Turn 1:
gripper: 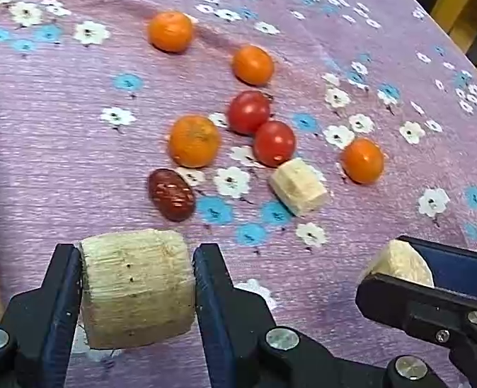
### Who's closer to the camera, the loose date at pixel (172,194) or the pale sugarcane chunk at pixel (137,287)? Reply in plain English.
The nearer one is the pale sugarcane chunk.

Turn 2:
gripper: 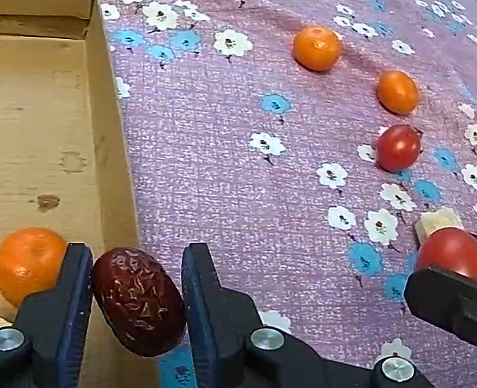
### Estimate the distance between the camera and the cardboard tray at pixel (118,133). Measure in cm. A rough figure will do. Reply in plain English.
Its depth is about 19 centimetres.

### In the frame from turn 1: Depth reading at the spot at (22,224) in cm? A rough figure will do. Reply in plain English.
The depth is 20 centimetres.

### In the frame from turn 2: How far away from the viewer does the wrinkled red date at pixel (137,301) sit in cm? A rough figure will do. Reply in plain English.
That's 11 centimetres.

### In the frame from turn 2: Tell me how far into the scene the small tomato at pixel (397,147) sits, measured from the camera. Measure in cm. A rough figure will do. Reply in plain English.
About 27 centimetres.

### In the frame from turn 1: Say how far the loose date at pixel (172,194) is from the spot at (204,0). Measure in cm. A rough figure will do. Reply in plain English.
About 28 centimetres.

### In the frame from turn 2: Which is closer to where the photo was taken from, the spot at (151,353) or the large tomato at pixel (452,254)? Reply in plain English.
Looks like the spot at (151,353).

